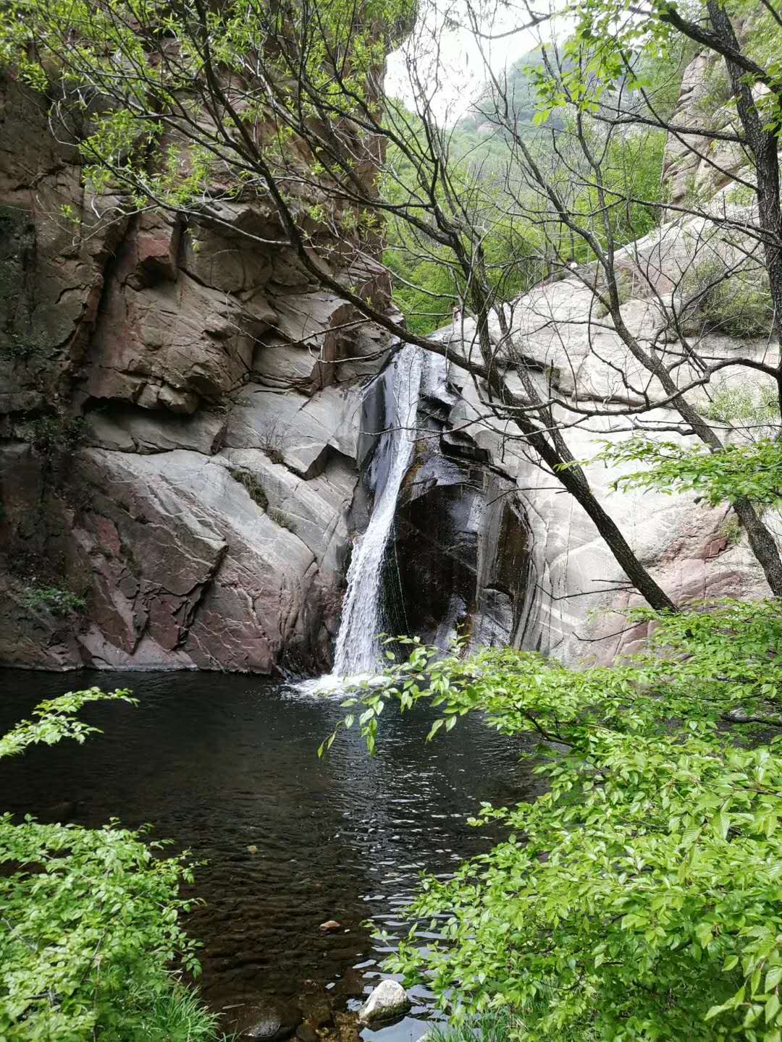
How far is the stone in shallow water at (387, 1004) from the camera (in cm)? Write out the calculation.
Opposite edges: (361, 1007), (409, 1007)
Physical span ~ 31.9 cm
Span in pixels = 409 - 361 = 48 px
Focal length ~ 660 px
Distance from the camera = focal length * physical span / span in pixels = 660 * 31.9 / 48 = 438.6 cm
